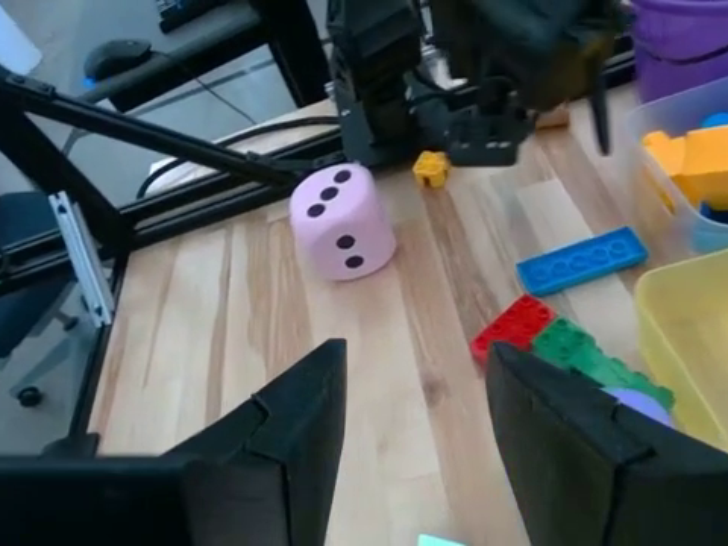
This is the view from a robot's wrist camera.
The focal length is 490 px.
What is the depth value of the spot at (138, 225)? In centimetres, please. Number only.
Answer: 61.9
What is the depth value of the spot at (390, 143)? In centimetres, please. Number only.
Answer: 54.8
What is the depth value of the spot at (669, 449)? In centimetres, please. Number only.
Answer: 6.0
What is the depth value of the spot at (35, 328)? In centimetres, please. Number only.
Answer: 125.1
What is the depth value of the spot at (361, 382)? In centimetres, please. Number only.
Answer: 40.6
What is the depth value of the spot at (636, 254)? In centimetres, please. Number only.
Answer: 38.4
